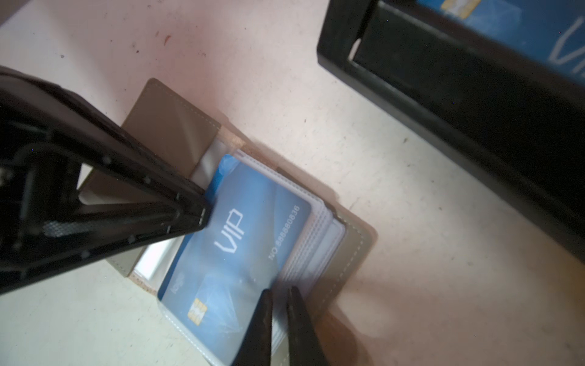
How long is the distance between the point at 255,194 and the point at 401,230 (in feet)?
0.228

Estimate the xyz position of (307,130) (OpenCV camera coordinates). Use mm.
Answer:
(14, -26, 110)

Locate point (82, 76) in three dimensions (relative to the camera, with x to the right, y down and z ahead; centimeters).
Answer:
(-17.4, -8.8, 17.9)

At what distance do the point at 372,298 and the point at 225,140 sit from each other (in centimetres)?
10.9

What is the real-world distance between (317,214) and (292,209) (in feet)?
0.040

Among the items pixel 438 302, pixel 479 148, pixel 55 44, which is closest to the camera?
pixel 479 148

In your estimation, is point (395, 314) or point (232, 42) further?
point (232, 42)

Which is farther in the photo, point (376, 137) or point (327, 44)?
point (376, 137)

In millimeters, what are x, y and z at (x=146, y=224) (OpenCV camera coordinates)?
(-61, 18, 94)

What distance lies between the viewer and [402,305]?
9.0 centimetres

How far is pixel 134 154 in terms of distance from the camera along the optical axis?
3.42 inches

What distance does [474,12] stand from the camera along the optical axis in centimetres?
7.8

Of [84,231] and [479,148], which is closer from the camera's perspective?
[479,148]

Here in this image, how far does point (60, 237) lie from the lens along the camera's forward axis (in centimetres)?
8.1

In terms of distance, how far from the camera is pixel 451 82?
0.198 feet

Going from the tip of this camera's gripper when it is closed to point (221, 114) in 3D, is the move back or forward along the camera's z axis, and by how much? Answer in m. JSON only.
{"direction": "forward", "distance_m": 0.034}

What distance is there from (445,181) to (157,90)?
174 millimetres

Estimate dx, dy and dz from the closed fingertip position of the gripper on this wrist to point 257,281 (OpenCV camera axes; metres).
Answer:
(-0.010, -0.006, 0.004)

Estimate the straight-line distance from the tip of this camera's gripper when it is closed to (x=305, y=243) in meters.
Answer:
0.027

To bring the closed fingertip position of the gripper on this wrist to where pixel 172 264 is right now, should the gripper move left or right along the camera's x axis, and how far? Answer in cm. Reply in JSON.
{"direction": "left", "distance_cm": 5.8}

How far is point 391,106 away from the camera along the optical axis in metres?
0.073

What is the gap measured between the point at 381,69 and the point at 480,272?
0.085 metres

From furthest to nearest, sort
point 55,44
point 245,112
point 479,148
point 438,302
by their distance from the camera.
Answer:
point 55,44, point 245,112, point 438,302, point 479,148

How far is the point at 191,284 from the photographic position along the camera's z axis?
10.8 cm

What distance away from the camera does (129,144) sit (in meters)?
0.097

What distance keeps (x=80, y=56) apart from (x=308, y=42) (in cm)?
20.9

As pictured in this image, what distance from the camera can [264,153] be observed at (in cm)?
11.7
